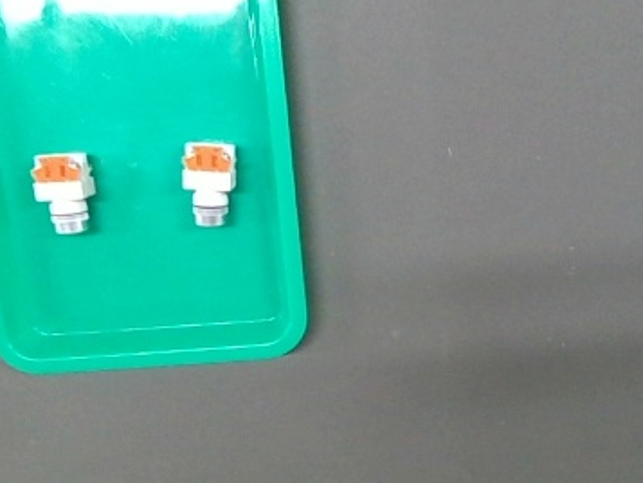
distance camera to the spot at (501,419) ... 61.0 centimeters
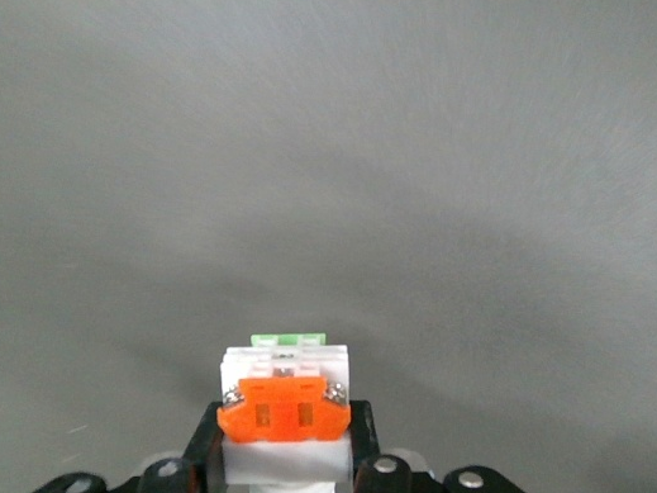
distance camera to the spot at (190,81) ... 18.7 centimeters
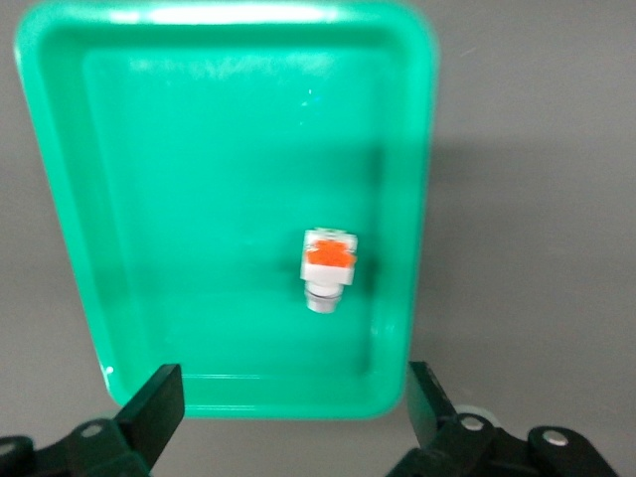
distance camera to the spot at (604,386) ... 37.0 centimeters
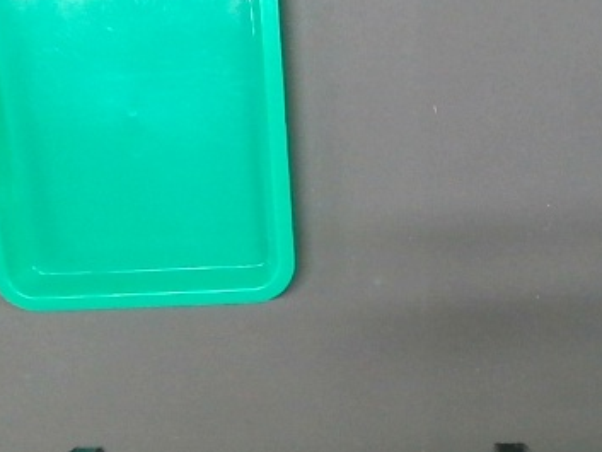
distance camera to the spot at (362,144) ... 56.4 centimeters
